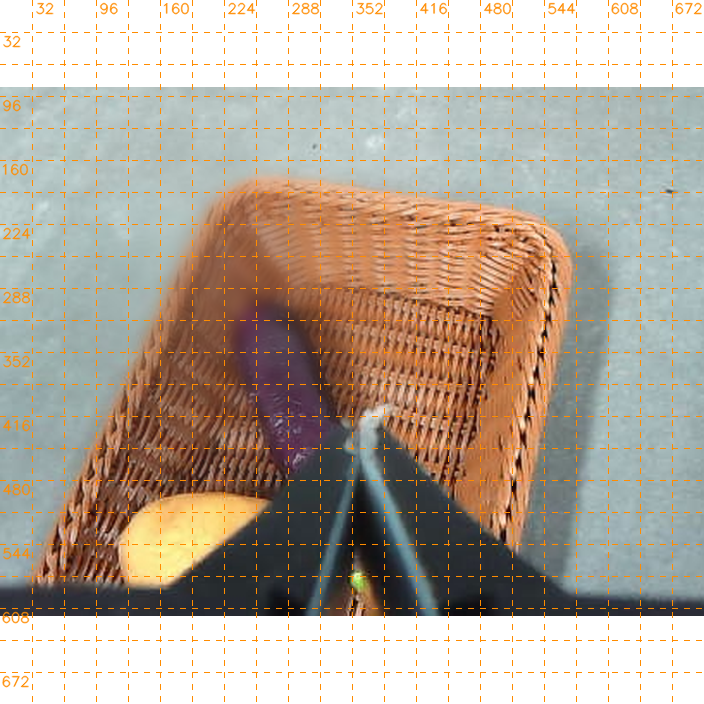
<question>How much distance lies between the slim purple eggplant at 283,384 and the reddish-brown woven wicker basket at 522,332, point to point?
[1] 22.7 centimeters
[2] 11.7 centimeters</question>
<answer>2</answer>
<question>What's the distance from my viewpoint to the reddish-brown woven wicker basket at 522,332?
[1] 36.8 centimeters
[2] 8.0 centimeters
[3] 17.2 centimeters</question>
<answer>1</answer>
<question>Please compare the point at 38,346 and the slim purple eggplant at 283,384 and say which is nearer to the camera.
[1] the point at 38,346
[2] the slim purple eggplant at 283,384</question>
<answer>2</answer>
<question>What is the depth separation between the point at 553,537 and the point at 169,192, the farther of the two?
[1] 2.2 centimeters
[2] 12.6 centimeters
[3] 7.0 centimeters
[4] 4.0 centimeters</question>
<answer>2</answer>
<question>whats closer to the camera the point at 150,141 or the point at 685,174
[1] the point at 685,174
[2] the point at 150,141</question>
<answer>1</answer>
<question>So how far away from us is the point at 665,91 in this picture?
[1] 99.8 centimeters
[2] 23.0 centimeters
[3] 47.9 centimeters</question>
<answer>3</answer>
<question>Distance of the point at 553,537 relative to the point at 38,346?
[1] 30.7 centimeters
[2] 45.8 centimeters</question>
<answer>1</answer>
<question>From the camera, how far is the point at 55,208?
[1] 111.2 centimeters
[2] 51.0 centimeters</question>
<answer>2</answer>
